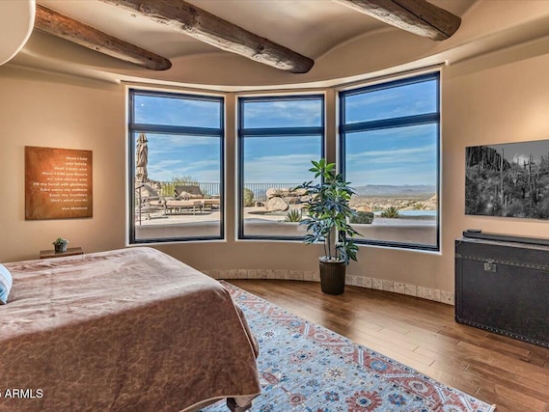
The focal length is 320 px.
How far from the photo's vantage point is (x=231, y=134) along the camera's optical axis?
503 centimetres

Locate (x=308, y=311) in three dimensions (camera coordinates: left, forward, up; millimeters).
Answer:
(-384, 3558, -1191)

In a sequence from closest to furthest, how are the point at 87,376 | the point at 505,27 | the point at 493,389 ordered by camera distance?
the point at 87,376 < the point at 493,389 < the point at 505,27

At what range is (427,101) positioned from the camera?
13.2 feet

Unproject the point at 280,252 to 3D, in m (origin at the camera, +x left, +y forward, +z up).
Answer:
(-0.09, 4.94, -0.73)

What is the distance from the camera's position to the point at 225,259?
5.02 m

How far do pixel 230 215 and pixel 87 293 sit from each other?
3189 mm

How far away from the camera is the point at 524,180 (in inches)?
123

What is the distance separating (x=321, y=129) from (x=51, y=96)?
11.9 ft

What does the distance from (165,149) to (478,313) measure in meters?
4.54

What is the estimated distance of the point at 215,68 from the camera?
470 centimetres

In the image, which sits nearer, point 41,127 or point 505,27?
point 505,27

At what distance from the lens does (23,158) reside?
389cm

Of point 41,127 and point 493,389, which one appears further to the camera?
point 41,127

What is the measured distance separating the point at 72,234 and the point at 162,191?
1300 millimetres

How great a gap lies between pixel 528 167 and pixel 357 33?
258 cm

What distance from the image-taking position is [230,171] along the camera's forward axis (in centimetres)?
502

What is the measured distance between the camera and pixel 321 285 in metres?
4.22

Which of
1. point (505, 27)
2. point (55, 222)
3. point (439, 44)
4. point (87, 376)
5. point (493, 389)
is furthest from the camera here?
point (55, 222)

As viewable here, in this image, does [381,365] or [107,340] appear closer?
[107,340]

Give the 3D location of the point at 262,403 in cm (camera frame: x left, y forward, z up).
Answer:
(7, 201, -126)

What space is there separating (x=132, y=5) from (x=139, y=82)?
1.84 meters

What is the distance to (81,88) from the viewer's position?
4.22m
